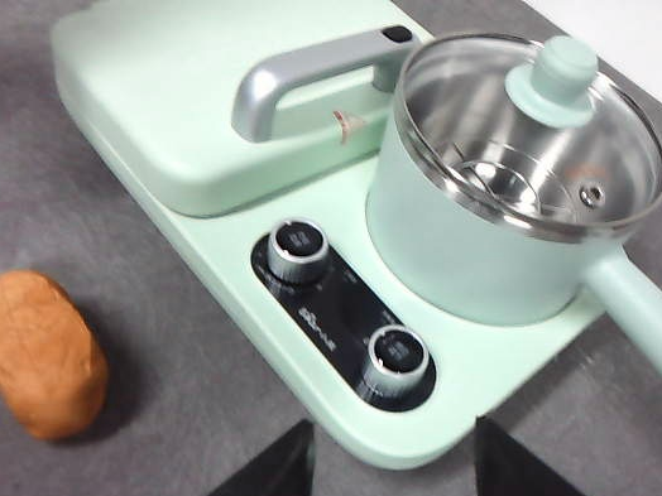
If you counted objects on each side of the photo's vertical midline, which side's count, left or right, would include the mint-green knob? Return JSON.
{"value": "right"}
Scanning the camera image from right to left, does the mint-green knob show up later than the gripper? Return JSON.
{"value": "no"}
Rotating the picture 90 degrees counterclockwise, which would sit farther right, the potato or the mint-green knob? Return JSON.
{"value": "the potato"}
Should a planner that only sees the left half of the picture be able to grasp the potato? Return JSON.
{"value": "yes"}
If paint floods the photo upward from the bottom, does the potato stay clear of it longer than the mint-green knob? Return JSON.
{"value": "no"}
